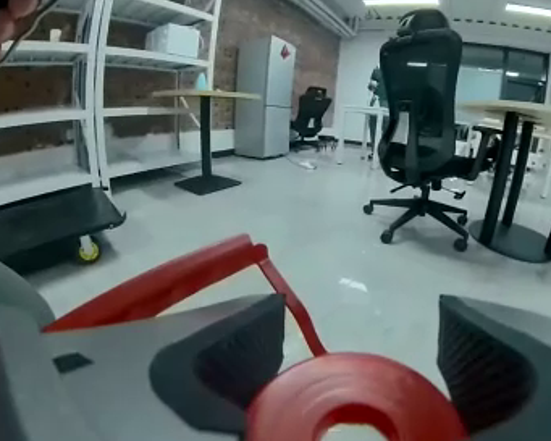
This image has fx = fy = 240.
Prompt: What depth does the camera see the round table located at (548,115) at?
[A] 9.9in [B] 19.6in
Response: B

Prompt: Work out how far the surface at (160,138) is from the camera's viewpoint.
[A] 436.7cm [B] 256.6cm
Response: B

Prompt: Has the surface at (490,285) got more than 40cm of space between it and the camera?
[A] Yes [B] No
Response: A

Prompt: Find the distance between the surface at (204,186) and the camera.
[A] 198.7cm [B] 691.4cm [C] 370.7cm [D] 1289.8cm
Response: A

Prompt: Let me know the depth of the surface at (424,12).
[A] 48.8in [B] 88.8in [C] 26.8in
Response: C

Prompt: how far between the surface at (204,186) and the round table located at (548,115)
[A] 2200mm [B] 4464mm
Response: A

